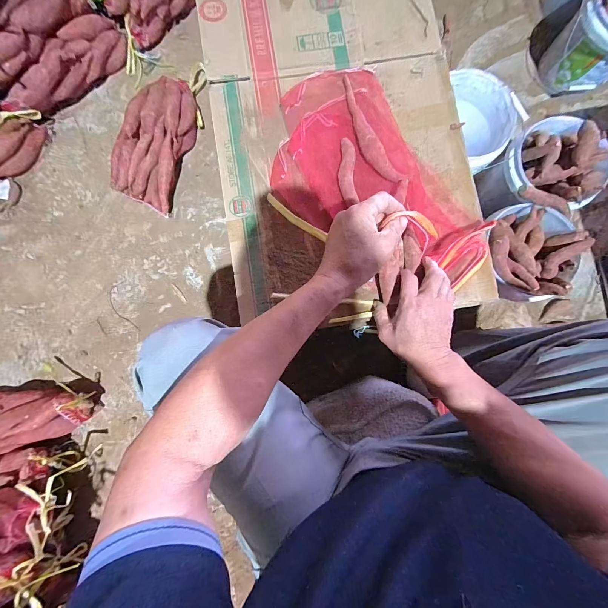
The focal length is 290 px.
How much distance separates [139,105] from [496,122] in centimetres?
87.7

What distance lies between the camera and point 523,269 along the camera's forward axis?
61.0 centimetres

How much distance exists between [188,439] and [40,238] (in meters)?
0.942

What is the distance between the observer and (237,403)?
26.0cm

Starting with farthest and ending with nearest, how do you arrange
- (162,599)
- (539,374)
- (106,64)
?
(106,64)
(539,374)
(162,599)

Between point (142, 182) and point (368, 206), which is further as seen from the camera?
point (142, 182)

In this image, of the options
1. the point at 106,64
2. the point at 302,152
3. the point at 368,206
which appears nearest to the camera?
the point at 368,206

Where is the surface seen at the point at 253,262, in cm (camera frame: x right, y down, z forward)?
(-8.6, -7.0, 49.0)

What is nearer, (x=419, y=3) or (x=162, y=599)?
(x=162, y=599)

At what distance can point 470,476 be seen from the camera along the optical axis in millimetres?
338

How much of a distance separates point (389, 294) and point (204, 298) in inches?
21.26

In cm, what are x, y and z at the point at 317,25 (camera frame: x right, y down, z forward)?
(2.6, -52.2, 54.2)

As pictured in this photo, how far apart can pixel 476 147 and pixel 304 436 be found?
76.6cm

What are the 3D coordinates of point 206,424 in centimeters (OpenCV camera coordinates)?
(-8.3, 10.3, 24.7)

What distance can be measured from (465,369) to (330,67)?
0.570 meters

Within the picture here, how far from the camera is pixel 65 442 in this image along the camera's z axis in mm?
760

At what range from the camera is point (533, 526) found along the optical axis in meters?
0.252

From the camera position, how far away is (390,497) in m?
0.294

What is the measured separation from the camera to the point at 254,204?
505mm

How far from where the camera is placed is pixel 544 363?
40.5 centimetres

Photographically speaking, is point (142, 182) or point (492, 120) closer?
point (492, 120)

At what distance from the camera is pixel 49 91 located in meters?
0.808

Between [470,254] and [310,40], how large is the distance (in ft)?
1.602
